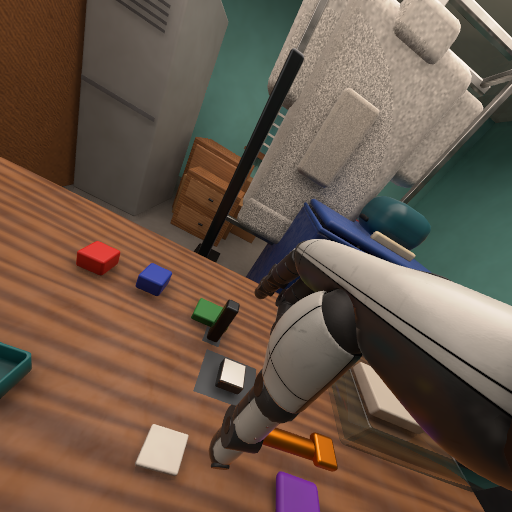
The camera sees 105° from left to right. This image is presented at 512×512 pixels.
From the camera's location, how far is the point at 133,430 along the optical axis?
29.2cm

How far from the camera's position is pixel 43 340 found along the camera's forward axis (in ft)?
1.05

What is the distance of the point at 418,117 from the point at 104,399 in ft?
5.31

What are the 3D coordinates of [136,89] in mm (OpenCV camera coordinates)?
(-852, -1187, 1406)

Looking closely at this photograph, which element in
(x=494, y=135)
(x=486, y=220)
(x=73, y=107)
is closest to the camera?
(x=73, y=107)

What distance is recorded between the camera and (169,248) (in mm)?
653

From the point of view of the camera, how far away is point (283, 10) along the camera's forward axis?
2388 millimetres

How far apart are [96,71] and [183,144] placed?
2.683 feet

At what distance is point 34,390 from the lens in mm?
275

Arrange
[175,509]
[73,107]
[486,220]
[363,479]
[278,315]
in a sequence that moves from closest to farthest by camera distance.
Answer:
1. [278,315]
2. [175,509]
3. [363,479]
4. [73,107]
5. [486,220]

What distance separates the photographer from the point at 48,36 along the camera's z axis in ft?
3.78

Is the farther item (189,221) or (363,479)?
(189,221)

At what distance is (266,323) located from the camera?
606mm

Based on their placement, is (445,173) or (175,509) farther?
(445,173)

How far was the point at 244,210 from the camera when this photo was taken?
1345 millimetres

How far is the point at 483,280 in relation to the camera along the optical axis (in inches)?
81.29

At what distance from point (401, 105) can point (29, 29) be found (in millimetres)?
2028

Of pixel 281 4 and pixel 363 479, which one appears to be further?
pixel 281 4

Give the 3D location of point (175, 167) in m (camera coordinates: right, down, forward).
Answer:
(-0.903, -0.993, 2.212)

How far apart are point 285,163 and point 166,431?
1.25 metres

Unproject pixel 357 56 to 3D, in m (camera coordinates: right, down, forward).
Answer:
(0.486, -0.955, 0.944)

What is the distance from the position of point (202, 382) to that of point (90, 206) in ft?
2.05

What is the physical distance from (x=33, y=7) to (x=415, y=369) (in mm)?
2069
